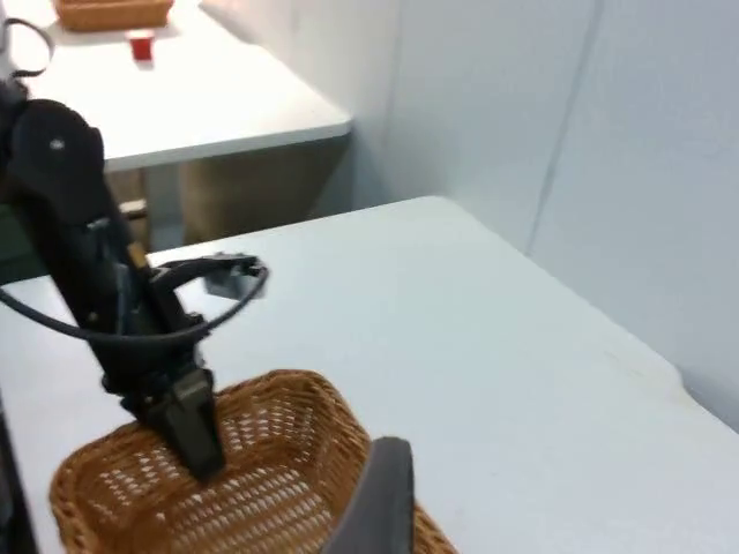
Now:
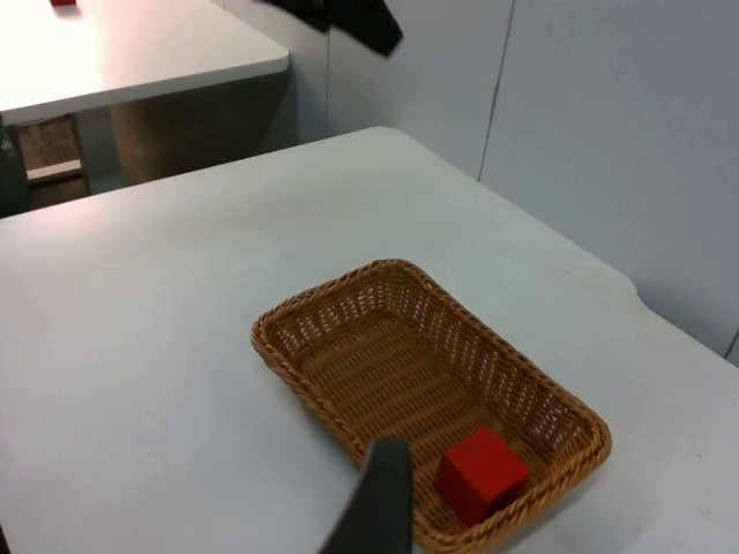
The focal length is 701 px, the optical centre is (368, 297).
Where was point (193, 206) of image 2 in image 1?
hidden
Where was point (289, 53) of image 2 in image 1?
[350, 118]
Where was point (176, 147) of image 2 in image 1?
[235, 200]
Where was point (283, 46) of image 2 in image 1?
[345, 111]
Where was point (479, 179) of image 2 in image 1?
[527, 253]
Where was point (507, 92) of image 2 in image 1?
[559, 173]
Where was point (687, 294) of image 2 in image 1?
[734, 387]
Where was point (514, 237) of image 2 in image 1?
[559, 314]
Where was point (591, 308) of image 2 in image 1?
[635, 394]
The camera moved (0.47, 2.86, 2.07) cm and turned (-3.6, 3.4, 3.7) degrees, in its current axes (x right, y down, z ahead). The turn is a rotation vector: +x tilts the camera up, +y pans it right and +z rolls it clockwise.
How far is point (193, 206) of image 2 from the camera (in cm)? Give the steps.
Same point in image 1: hidden, so can't triangulate
Depth by eye ≈ 89.4 cm
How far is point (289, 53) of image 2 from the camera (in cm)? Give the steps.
Same point in image 1: (350, 118)
Lens distortion: small
With the camera's turn undone = (350, 118) rotated by (3.6, -3.4, -3.7) degrees = (294, 72)
Parallax in y = 72 - 53 = 19 px
Pixels from centre = 72 - 297 = -225 px
Depth = (focal length * move down - pixels from centre * move ahead) / parallax = (701 * 2.86 - (-225) * 2.07) / 19 = (2004.86 - (-465.75)) / 19 = 2470.61 / 19 = 130.0 cm
